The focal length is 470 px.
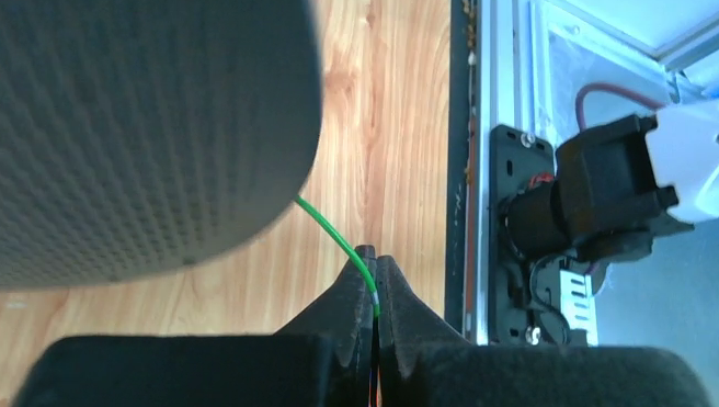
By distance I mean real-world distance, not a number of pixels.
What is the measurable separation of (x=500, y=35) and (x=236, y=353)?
0.52 m

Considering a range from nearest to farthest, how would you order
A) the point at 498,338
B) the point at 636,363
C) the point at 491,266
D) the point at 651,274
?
the point at 636,363
the point at 498,338
the point at 491,266
the point at 651,274

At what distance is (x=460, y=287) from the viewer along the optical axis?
383 mm

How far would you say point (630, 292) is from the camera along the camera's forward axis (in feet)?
1.48

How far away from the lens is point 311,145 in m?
0.07

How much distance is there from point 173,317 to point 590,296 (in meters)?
0.35

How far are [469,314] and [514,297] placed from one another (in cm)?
4.3

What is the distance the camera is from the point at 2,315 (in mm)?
255

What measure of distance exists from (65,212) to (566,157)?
0.995 feet

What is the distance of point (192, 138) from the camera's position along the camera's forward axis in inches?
2.37

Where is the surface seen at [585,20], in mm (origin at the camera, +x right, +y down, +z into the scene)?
(279, -225, 567)

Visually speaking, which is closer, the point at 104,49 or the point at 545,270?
the point at 104,49

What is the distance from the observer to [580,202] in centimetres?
30.1

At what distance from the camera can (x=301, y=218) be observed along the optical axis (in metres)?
0.34

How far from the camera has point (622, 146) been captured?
28.7 cm

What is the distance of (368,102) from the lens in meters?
0.40

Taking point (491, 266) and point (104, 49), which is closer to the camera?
point (104, 49)

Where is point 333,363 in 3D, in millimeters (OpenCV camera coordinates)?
(-2, 14, 41)

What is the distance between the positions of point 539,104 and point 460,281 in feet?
0.71

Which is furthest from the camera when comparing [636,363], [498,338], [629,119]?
[498,338]

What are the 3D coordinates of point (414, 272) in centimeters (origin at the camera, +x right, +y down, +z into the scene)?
(4.3, 5.3, 36.3)

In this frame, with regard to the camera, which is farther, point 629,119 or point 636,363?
point 629,119

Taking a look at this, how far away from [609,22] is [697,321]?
1.223ft
